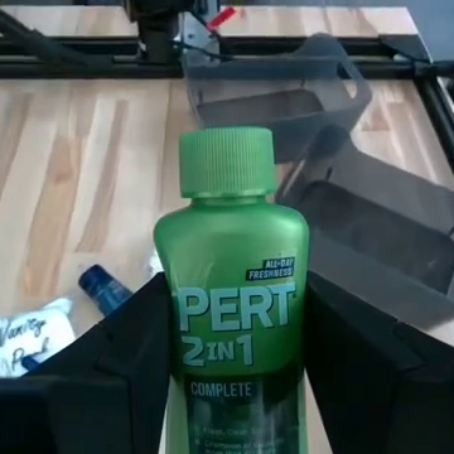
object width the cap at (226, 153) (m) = 0.015
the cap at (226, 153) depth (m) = 0.090
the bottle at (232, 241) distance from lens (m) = 0.088
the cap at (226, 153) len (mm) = 22
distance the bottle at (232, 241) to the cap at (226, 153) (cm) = 1.9
